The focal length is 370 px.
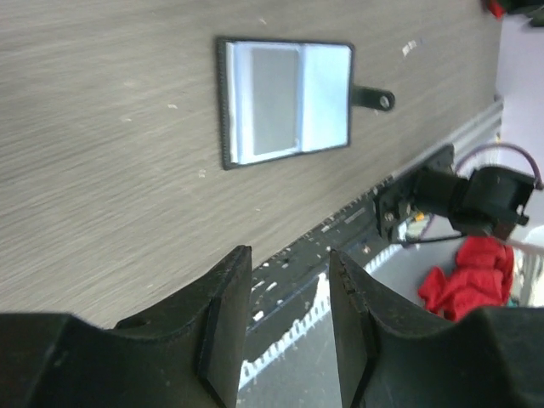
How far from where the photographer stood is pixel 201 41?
270mm

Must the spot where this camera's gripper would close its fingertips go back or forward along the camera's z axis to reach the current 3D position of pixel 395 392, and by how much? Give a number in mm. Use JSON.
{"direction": "back", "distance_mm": 92}

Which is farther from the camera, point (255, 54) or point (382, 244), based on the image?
point (382, 244)

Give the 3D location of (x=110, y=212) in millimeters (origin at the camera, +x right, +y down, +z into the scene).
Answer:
(-112, 6, 262)

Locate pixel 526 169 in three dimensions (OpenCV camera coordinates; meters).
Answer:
(0.497, -0.067, 0.682)

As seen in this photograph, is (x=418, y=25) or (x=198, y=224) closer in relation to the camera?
(x=198, y=224)

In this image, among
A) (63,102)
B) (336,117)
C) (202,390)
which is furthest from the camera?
(336,117)

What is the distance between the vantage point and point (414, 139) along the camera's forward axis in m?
0.498

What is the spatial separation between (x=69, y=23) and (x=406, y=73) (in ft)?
1.204

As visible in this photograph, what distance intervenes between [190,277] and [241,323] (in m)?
0.211

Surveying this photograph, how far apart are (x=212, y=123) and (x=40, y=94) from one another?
0.114 meters

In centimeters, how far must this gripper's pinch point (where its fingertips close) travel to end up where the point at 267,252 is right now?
22.5

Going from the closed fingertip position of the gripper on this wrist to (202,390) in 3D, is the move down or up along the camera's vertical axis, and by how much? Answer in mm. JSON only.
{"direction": "down", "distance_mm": 16}

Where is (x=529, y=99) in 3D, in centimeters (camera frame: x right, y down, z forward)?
(45.7, -18.6, 61.9)

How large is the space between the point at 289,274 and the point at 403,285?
27.8 cm

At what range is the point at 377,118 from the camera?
0.430m

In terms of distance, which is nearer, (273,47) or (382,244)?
(273,47)

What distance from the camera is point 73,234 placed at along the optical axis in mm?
251

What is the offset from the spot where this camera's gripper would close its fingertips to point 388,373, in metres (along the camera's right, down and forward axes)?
(0.011, 0.007, -0.096)

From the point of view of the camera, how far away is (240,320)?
11.6 cm

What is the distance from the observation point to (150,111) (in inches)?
10.26

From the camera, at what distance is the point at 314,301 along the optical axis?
0.438 meters

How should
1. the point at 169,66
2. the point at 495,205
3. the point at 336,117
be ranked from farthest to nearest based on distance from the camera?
the point at 495,205, the point at 336,117, the point at 169,66

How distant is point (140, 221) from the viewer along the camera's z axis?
0.278 meters

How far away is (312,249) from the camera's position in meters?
0.417

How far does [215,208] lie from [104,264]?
0.095 meters

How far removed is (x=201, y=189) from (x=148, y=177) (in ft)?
0.150
